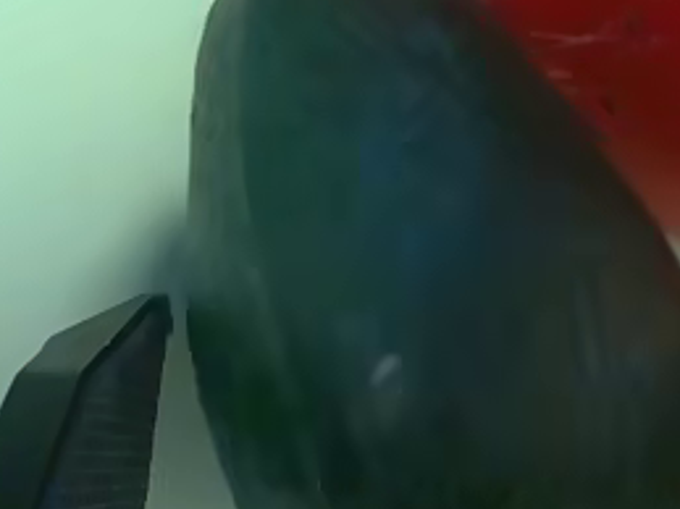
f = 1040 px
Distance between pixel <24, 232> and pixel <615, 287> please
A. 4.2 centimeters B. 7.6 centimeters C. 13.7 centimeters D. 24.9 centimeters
B

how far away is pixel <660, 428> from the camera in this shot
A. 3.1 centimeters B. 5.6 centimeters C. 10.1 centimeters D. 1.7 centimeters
C

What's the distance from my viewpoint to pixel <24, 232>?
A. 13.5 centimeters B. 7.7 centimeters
A

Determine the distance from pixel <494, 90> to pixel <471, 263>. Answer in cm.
1.9 centimeters.

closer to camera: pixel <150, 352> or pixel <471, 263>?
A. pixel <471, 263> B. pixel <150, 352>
A

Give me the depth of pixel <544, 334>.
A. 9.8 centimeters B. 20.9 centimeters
A

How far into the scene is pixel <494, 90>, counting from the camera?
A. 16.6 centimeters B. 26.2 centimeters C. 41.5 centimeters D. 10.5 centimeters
D

